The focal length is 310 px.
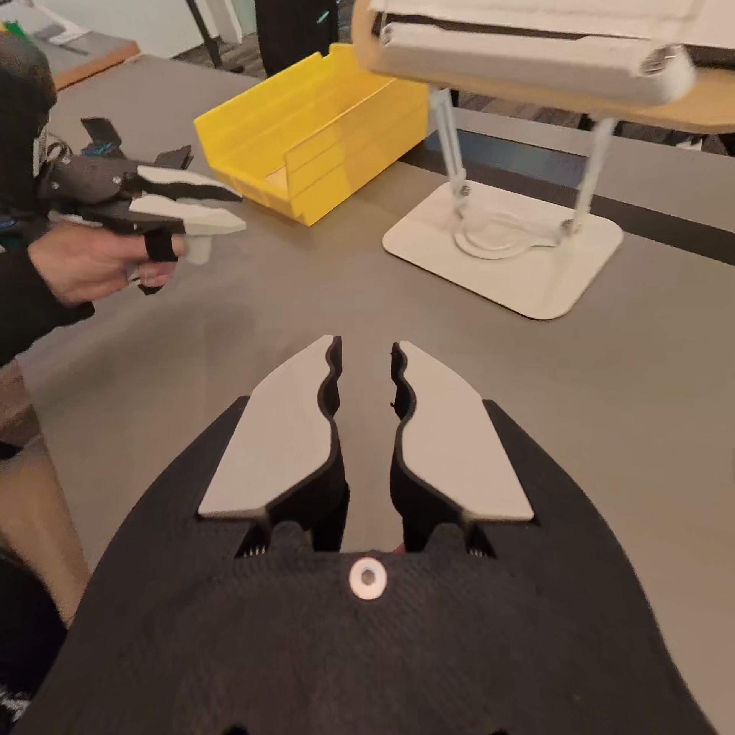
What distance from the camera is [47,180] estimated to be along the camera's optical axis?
247 millimetres

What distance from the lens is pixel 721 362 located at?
24.6 centimetres

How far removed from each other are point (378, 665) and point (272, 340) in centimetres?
32.0

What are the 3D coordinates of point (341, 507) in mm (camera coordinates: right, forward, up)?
(-20, 236, -107)

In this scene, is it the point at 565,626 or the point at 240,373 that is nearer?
the point at 565,626

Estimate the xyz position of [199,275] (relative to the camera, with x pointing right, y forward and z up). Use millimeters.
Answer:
(-227, 417, 125)

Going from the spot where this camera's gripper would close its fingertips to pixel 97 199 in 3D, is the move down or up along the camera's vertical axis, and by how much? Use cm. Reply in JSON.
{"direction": "up", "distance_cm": 12.6}

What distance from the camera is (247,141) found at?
48.7 cm

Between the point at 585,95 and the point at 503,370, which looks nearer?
the point at 585,95

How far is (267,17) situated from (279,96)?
3.168 feet

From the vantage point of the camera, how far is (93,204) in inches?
9.84

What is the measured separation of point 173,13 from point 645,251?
218.88 inches

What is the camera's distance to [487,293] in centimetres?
31.7

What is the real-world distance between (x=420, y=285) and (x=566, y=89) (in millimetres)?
184

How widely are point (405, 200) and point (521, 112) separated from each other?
83.89 inches

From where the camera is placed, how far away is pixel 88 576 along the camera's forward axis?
0.245 metres

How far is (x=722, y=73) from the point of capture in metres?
0.154

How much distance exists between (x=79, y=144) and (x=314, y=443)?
1186 mm

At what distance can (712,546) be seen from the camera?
19.0 cm

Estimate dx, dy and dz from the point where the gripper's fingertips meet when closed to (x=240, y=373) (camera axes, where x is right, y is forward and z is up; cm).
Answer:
(-13.2, 17.6, -1.7)

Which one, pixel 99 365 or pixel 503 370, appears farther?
pixel 99 365

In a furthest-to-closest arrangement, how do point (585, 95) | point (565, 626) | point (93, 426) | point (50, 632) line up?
1. point (93, 426)
2. point (50, 632)
3. point (585, 95)
4. point (565, 626)

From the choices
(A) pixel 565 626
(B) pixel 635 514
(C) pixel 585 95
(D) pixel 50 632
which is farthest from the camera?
(D) pixel 50 632

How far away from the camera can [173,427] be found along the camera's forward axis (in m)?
0.298

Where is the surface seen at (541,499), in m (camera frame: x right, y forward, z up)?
(0.037, 0.066, -0.028)

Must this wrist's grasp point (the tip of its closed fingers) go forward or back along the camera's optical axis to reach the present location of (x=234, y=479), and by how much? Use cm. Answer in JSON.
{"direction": "back", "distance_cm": 7.5}

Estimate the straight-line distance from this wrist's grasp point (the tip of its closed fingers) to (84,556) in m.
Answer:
0.301
